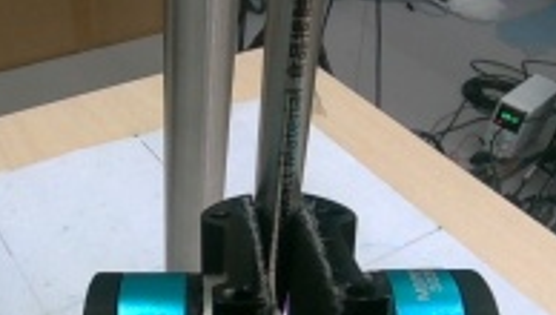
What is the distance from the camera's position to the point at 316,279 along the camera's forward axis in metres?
0.088

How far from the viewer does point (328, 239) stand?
0.310 feet

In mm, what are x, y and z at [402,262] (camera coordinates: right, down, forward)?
(78, 67, 401)

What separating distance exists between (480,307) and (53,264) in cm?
32.5

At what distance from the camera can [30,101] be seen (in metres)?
1.670

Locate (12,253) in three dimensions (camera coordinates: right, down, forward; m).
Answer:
(-0.164, 0.059, 0.365)

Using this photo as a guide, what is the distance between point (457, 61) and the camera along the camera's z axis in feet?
7.068

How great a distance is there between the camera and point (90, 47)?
1.914 m

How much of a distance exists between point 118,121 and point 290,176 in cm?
43.4

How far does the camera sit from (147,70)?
187.8 cm

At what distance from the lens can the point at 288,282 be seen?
0.108 m

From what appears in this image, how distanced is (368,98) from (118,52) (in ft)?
2.543

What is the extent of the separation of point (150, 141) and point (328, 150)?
137 millimetres

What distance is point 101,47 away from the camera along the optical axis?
1948mm

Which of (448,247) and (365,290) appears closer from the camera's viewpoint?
(365,290)

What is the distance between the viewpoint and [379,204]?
445 mm

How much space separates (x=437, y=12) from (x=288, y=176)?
2.470 m

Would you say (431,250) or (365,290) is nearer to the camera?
(365,290)

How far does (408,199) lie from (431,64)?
5.659 feet

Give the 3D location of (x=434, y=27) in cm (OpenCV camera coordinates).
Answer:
(54.5, -45.5, 235.2)
